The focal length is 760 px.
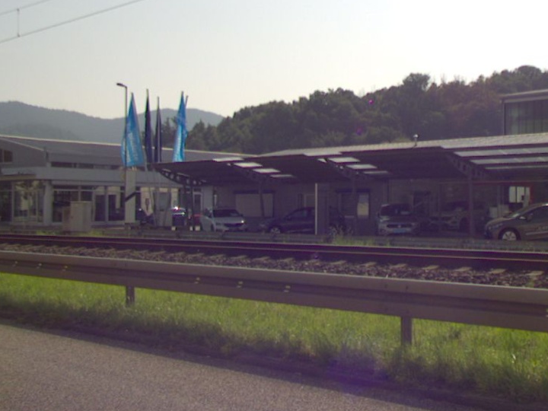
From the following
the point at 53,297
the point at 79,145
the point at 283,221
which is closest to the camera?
the point at 53,297

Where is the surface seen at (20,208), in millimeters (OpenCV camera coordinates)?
(-18058, 223, 56082)

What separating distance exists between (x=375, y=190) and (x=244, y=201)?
29.6 ft

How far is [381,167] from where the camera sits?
3350cm

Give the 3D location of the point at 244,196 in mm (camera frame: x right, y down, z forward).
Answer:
(-1557, -499, 42873)

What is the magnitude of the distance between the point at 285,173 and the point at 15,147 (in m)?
27.0

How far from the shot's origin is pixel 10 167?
187 feet

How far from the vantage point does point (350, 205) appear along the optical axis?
3836cm

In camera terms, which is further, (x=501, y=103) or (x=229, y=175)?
(x=501, y=103)

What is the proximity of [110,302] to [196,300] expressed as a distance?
1173 mm

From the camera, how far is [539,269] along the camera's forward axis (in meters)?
10.8

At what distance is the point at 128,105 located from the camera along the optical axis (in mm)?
44555

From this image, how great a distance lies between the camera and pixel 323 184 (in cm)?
3888

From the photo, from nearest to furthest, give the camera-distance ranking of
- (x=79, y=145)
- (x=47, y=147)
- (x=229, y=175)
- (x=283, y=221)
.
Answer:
1. (x=283, y=221)
2. (x=229, y=175)
3. (x=47, y=147)
4. (x=79, y=145)

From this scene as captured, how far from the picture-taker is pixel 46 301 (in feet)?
32.8

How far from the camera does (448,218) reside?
116 feet

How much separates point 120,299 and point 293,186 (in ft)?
102

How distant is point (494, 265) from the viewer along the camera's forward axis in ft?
36.9

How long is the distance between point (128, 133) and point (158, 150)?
2.35m

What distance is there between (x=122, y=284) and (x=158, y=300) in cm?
102

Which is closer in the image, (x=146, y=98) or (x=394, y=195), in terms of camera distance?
(x=394, y=195)

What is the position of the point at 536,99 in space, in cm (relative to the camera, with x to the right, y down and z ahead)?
(1568, -617, 4418)

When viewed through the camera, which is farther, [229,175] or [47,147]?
[47,147]
